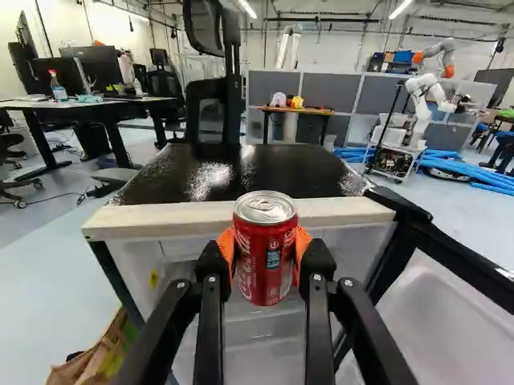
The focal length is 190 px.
* **grip width for the red drink can near x=265, y=249:** 4 cm.
* **farther from camera (the red drink can near x=265, y=249 vs the fridge near x=241, y=325):** The fridge.
* **the red drink can near x=265, y=249 real-world length:** 11 cm.
